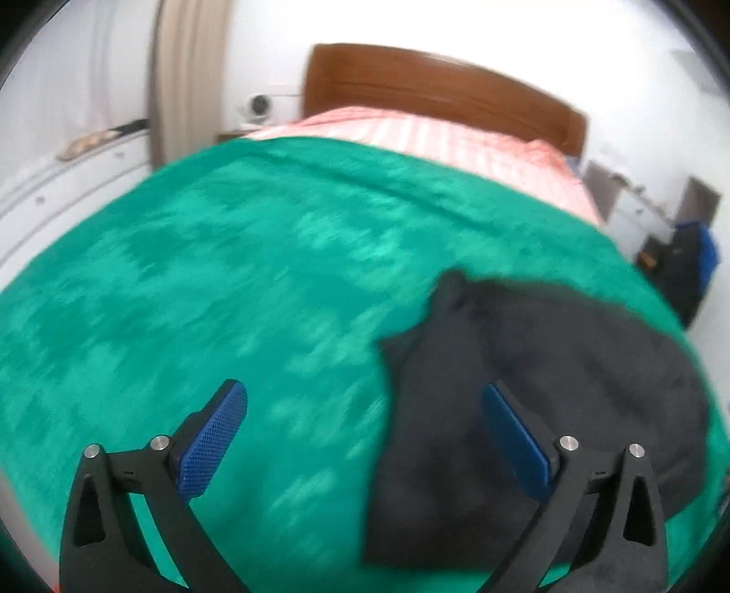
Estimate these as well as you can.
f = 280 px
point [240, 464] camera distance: 151 millimeters
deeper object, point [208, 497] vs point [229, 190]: point [229, 190]
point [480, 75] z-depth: 1112 millimeters
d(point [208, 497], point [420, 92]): 1772 millimeters
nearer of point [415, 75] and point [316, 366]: point [316, 366]
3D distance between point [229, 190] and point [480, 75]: 1582 millimeters
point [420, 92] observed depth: 1241 millimeters
